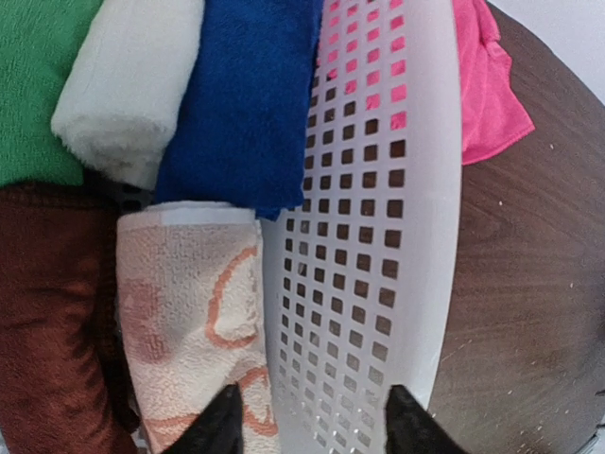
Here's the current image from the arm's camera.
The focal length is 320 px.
Does the end effector need a leftward or rightward shift to align with the pink towel at <496, 120>?
right

fingertips to the pink towel at <496, 120>, forward component along the gripper's pointing direction only? (in centimetres) Just the number.
18.0

wrist camera vertical offset from the gripper's centerline to the pink towel at <496, 120>
(in centimetres) Just the number. Use signs: + is down.
-8.3

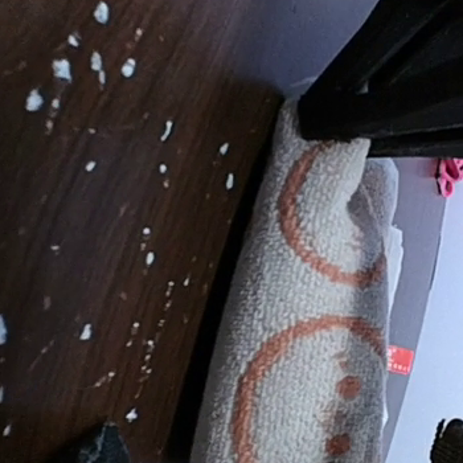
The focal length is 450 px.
wrist camera vertical offset from the gripper's centerline to the towel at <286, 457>
(in centimetres) Just the number. Use signs: + is down.
+0.2

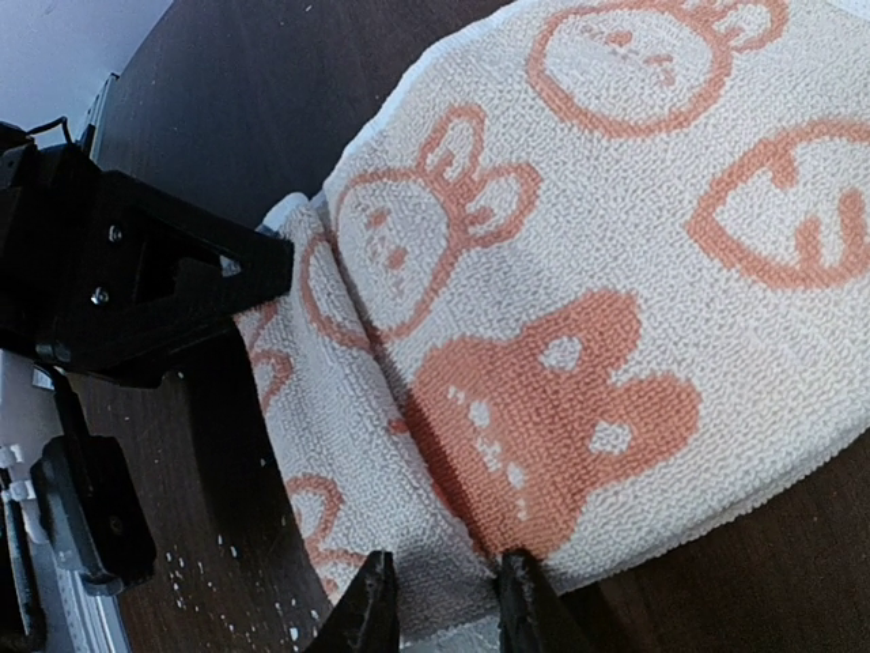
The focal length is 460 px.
wrist camera vertical offset from the gripper's centerline to the towel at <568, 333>
(in centimetres) Just the number. Positive means down.
-5.0

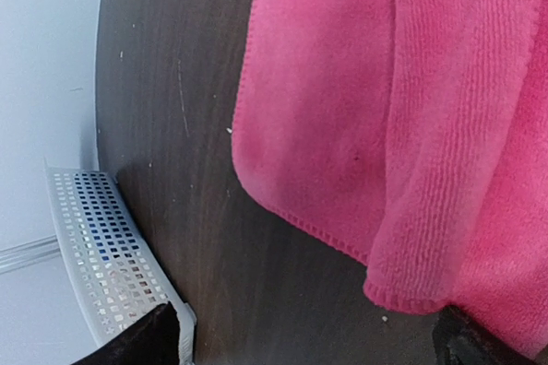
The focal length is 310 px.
wrist camera vertical offset from the gripper's centerline to the pink towel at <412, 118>
(in centimetres) Just the number. Positive means down.
-6.3

